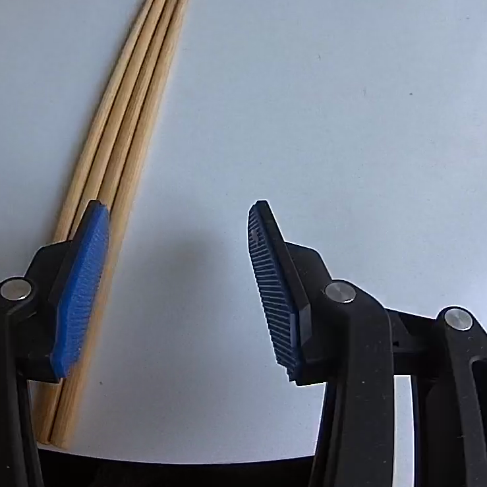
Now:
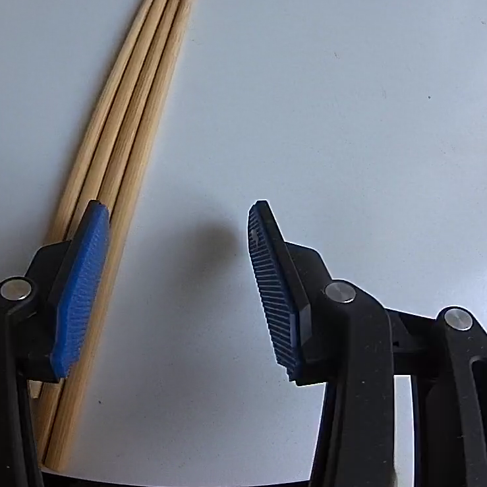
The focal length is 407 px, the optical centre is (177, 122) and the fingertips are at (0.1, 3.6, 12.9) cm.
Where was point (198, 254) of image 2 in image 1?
[195, 251]
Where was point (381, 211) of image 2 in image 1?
[371, 211]
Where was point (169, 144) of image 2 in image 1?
[164, 147]
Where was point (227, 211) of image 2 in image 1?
[224, 210]
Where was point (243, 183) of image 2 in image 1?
[236, 184]
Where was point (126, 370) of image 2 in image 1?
[126, 358]
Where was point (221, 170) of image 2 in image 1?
[215, 171]
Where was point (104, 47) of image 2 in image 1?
[103, 57]
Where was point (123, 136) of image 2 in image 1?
[121, 140]
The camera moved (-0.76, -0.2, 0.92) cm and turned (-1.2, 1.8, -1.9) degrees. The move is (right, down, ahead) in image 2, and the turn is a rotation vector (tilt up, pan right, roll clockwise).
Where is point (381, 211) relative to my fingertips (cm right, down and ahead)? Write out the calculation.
Match in image 1: (371, 211)
Lens distortion: too large to triangulate
Depth ≈ 12.9 cm
Right of the camera ≈ 7.3 cm
Down from the camera ≈ 3.2 cm
From the fingertips = (right, down, depth) − fingertips = (7.3, 3.2, 12.9) − (0.1, 3.6, 12.9) = (7.2, -0.4, 0.0) cm
Is that point where the fingertips would close? no
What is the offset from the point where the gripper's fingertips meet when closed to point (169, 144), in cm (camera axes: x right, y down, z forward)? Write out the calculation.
Match in image 1: (164, 147)
Lens distortion: small
With the camera's turn undone = (164, 147) rotated by (1.2, -1.8, 1.9) degrees = (151, 138)
Disparity in x = 151 − 169 = -18 px
Pixels from centre = 151 − 177 = -26 px
Depth = (focal length × move right − pixels from centre × move ahead) / disparity = (407 × (-0.76) − (-26) × 0.92) / (-18) = (-309.32 − (-23.92)) / (-18) = -285.4 / (-18) = 15.9 cm
Right of the camera = (x − centre x) × depth / focal length = (169 − 177) × 15.9 / 407 = -0.3 cm
Down from the camera = (y − centre y) × depth / focal length = (144 − 122) × 15.9 / 407 = 0.9 cm
From the fingertips = (right, down, depth) − fingertips = (-0.3, 0.9, 15.9) − (0.1, 3.6, 12.9) = (-0.4, -2.7, 3.0) cm
Is that point where the fingertips would close? no
